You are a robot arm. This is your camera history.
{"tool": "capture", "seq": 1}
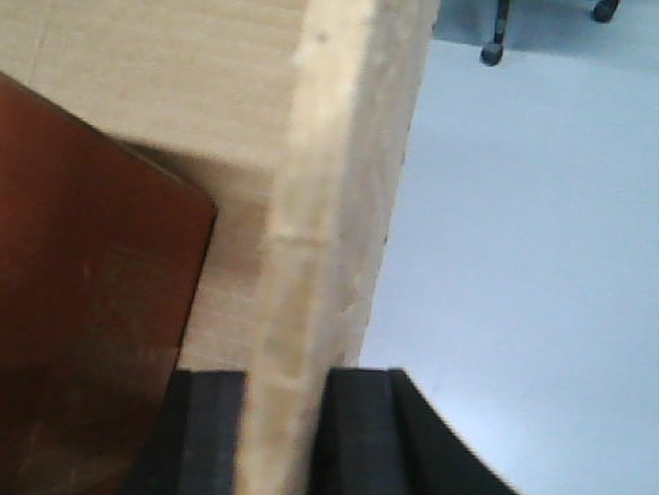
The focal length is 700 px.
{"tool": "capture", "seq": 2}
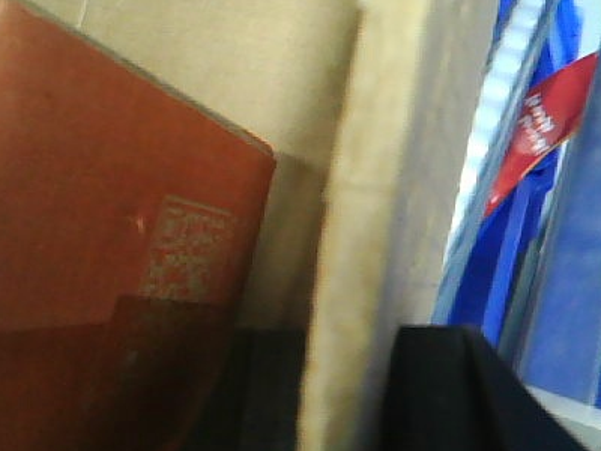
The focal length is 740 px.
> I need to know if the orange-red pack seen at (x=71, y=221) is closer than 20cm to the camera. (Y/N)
Y
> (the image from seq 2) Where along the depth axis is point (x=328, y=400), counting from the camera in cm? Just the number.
7
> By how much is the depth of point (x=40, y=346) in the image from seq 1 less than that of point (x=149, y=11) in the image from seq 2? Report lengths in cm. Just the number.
10
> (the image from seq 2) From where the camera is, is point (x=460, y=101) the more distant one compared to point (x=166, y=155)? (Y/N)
N
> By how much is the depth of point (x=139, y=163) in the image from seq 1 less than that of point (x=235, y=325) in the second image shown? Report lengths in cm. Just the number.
4
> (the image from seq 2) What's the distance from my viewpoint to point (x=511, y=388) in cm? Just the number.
9
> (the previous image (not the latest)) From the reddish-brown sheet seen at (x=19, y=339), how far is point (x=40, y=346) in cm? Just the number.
1
